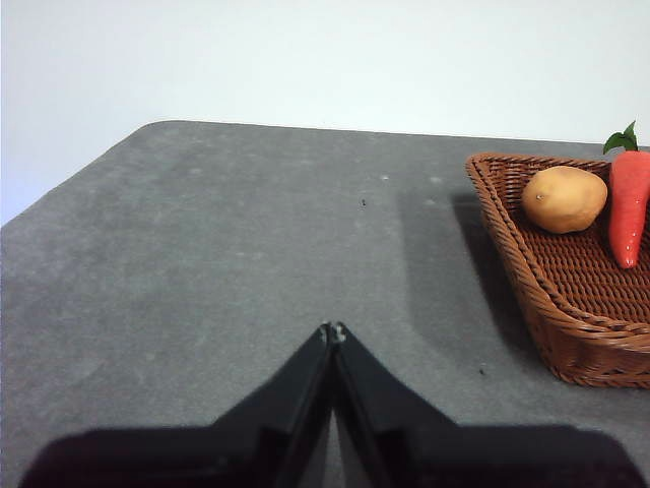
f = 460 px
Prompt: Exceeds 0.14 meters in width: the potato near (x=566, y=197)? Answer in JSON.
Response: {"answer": false}

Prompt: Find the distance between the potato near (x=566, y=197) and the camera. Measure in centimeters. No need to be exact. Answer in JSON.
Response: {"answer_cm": 41}

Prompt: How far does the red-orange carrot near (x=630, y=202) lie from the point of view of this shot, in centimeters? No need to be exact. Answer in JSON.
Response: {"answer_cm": 42}

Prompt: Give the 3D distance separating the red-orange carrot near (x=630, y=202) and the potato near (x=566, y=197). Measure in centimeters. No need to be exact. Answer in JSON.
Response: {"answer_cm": 6}

